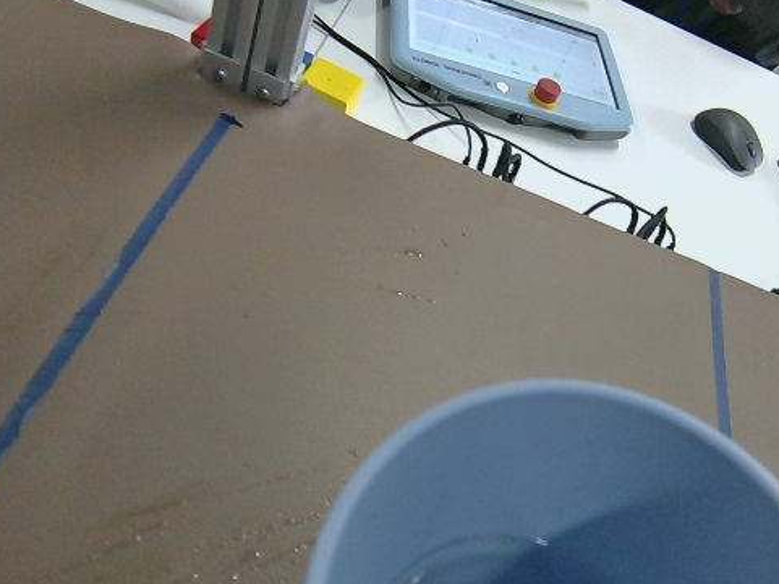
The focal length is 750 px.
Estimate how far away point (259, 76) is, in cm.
52.7
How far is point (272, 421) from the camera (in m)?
0.396
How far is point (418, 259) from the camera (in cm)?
50.8
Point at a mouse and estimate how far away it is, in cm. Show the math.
Pixel: (724, 130)
Endpoints: (705, 110), (757, 165)
Size in the image = √((757 - 705)² + (165 - 110)²) = 76 px
Real size ≈ 9.9 cm
Distance = focal length · real size / size in the image = 750 · 9.9 / 76 = 97.7 cm
